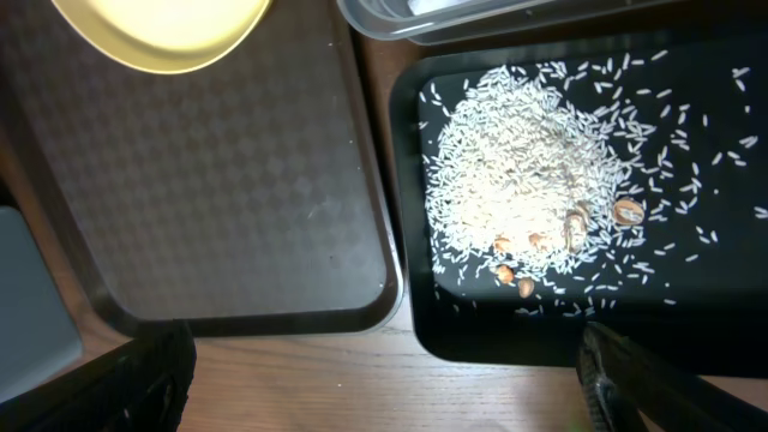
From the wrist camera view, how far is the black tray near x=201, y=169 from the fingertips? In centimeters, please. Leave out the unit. 25.0
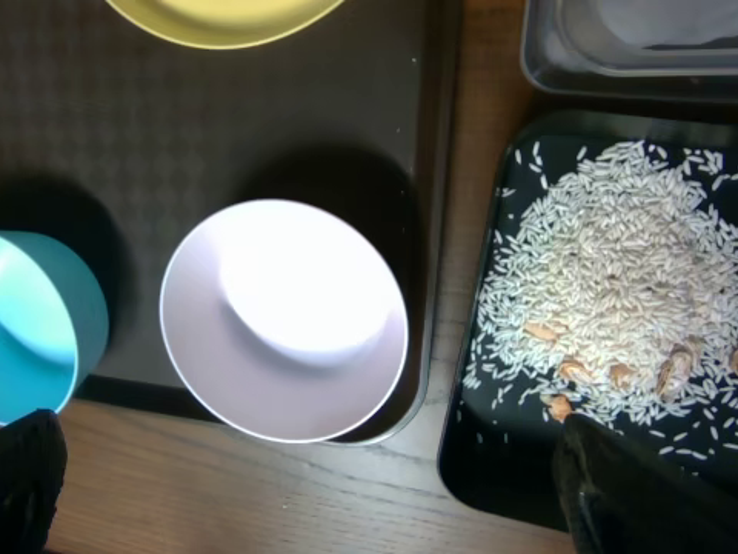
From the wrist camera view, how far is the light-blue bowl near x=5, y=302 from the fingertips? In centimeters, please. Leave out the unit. 30.7
